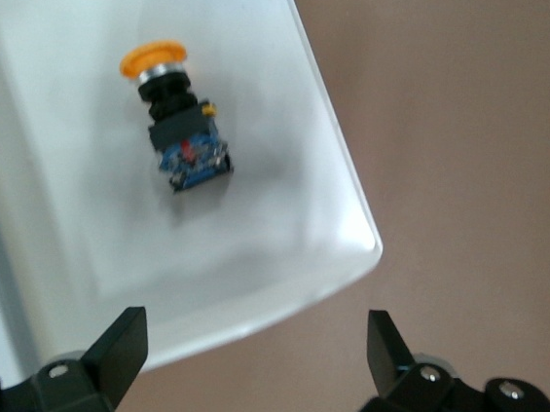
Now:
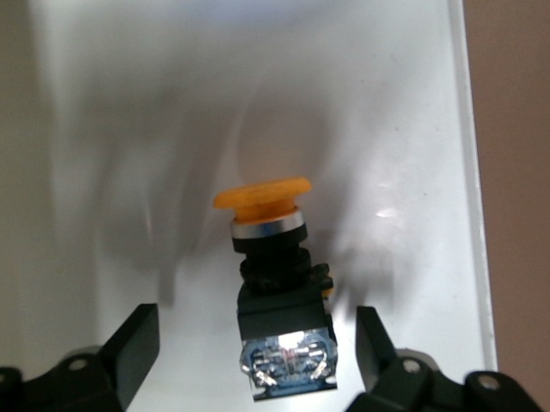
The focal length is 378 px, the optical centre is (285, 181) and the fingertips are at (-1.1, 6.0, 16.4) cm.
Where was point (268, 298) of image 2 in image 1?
[167, 119]
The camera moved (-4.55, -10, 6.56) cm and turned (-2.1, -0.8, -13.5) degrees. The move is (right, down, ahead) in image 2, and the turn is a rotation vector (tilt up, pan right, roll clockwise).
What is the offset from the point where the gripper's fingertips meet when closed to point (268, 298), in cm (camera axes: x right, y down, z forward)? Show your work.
In image 1: (167, 119)
Lens distortion: small
Without the rotation = (167, 119) rotated by (2.1, 0.8, 13.5) degrees = (191, 80)
Parallax in y = 80 - 298 = -218 px
Pixels from centre = 80 - 181 = -101 px
Depth = (focal length · move down - pixels from centre · move ahead) / parallax = (378 · (-10) - (-101) · 6.56) / (-218) = (-3780 - (-662.56)) / (-218) = -3117.44 / (-218) = 14.3 cm
Right of the camera = (x - centre x) · depth / focal length = (268 - 285) · 14.3 / 378 = -0.6 cm
Down from the camera = (y - centre y) · depth / focal length = (298 - 181) · 14.3 / 378 = 4.4 cm
Offset = (right, down, depth) - fingertips = (-0.6, 4.4, 14.3) - (-1.1, 6.0, 16.4) = (0.5, -1.6, -2.1) cm
Would the fingertips close on that exact spot? maybe
